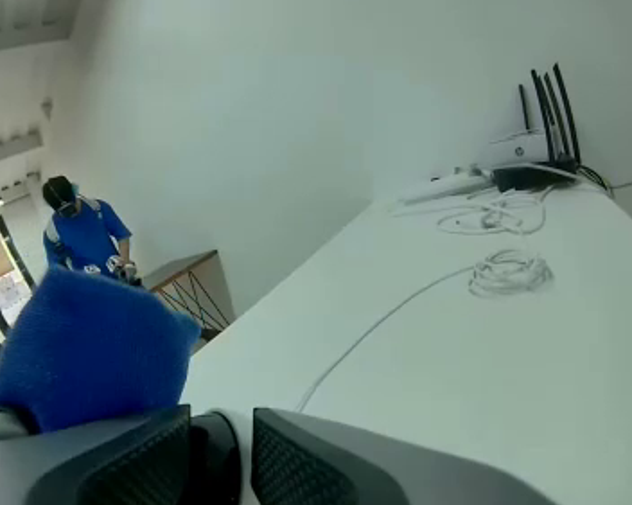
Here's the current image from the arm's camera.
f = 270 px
<question>Please tell me the depth of the cloth @ <87, 349> as seen from the camera. Roughly is fine.</question>
<answer>2 inches</answer>
<question>Not the pixel distance, the real one: how far is point <311, 259> from the cloth @ <87, 349>? Roughly is fine.</question>
<answer>22 inches</answer>
<question>When you look at this picture and think about how far things are from the camera, which would you say is nearer, point <40, 362> or point <56, 119>?</question>
<answer>point <40, 362></answer>
<question>which of point <15, 99> and point <401, 286> does the camera see from farther away</question>
<answer>point <15, 99></answer>
<question>please estimate depth for point <130, 150>
Roughly is fine.</question>
<answer>56 inches</answer>
<question>which of point <92, 435> and point <311, 259> does the camera see from farther away</question>
<answer>point <311, 259></answer>
<question>need distance point <401, 286> to point <40, 362>
Roughly is fine.</question>
<answer>15 inches</answer>
